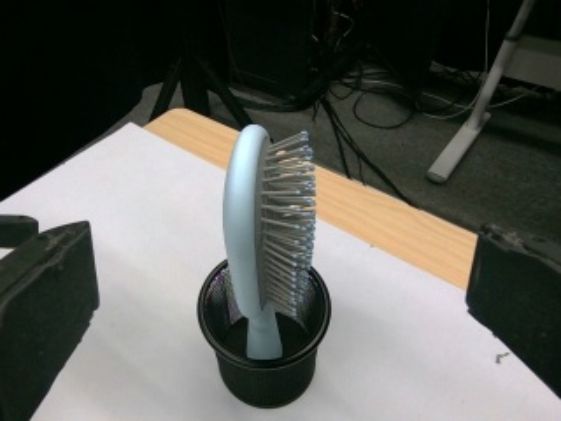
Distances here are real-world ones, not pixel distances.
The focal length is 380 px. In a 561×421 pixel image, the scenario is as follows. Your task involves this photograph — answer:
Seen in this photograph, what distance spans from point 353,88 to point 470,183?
729mm

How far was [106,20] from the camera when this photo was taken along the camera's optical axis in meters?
1.182

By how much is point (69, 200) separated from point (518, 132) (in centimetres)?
172.5

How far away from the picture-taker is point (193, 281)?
38.0 centimetres

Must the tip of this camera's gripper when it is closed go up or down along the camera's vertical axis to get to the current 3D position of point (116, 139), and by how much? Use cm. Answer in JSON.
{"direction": "up", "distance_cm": 11.0}

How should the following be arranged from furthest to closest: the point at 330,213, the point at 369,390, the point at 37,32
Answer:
the point at 37,32
the point at 330,213
the point at 369,390

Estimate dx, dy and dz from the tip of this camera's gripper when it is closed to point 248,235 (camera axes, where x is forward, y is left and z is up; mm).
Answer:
(55, 13, -5)

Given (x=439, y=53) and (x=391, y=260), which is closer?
(x=391, y=260)

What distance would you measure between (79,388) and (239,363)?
0.562 feet

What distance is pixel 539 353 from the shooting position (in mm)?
76

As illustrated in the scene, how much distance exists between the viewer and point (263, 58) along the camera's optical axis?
1.668 metres

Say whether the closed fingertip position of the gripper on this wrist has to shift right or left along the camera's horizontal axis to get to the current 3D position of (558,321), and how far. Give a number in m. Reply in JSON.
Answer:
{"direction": "right", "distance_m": 0.050}

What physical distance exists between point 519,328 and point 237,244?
112 millimetres

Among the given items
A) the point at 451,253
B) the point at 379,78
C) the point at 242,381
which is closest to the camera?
the point at 242,381

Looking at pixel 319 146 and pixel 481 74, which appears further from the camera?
pixel 481 74

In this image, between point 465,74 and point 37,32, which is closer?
point 37,32

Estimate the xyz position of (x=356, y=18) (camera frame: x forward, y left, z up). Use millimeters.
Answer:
(1756, -341, 871)

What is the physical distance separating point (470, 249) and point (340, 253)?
14.9cm

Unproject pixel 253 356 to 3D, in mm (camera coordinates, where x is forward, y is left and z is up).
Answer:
(277, 20, -107)

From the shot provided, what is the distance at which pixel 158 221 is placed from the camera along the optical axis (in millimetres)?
431

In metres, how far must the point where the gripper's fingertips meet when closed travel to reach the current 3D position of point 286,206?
0.065

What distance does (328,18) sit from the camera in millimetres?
1680

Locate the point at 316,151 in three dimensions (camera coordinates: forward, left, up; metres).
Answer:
(1.555, -0.140, 0.237)

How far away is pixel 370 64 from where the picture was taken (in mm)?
2019

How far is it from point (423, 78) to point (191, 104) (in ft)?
3.063

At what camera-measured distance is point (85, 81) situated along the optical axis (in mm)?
1214

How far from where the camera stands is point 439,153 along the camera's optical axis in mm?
1547
